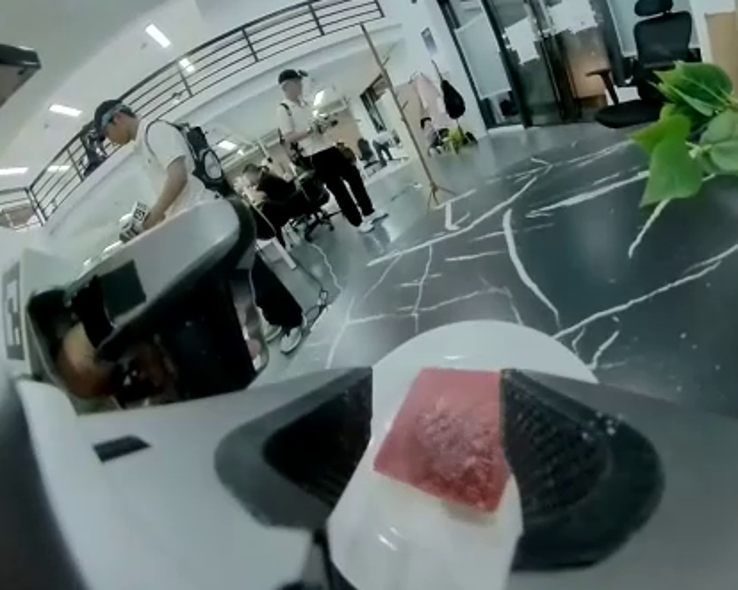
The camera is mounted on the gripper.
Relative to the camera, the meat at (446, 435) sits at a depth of 11.2 centimetres.
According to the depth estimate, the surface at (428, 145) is 402.0 centimetres from the camera.
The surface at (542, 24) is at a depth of 172.5 centimetres.
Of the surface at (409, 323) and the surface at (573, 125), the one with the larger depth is the surface at (573, 125).
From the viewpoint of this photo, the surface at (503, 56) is 247.9 centimetres away.
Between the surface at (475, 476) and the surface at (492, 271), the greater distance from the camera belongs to the surface at (492, 271).
